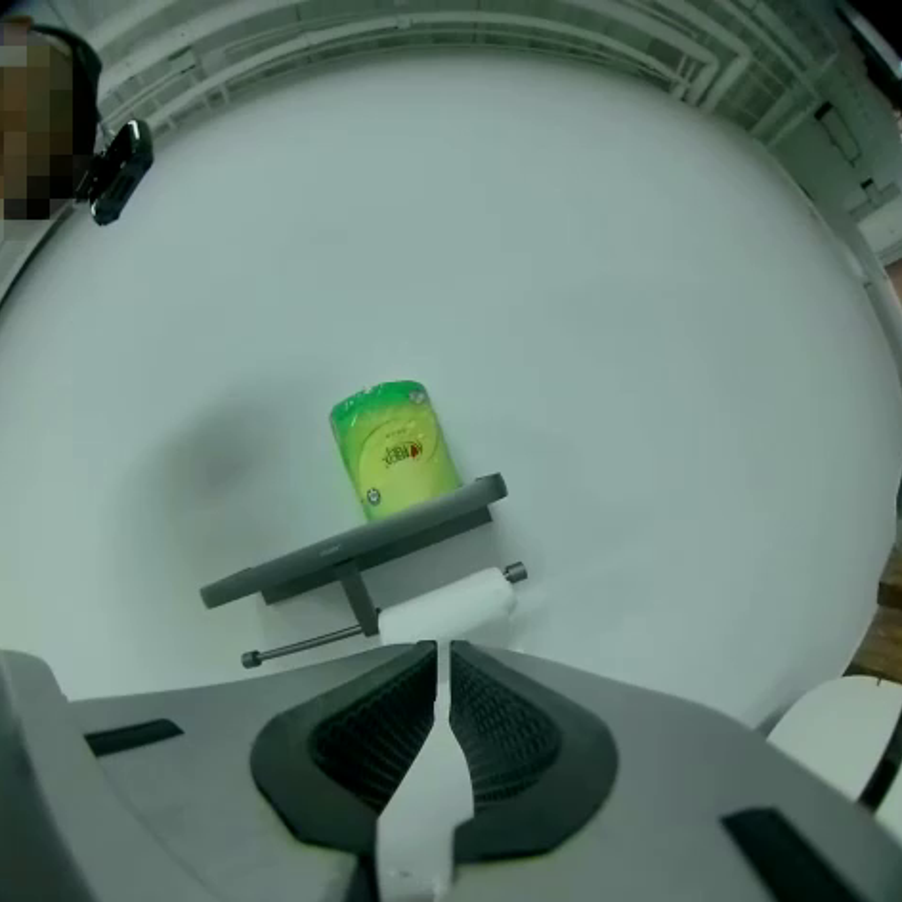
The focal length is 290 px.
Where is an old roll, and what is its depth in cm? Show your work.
Position in the image: (450, 608)
Edge pixels: (377, 643), (514, 588)
Size in pixels = √((514 − 377)² + (643 − 588)²) = 148 px
Physical size ≈ 11.8 cm
Depth = focal length × physical size ÷ size in pixels = 290 × 11.8 ÷ 148 = 23.1 cm
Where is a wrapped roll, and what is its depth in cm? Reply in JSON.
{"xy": [392, 450], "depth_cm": 21.7}
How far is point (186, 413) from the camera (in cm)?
29.7
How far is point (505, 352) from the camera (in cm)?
31.5
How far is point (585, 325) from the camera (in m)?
0.320
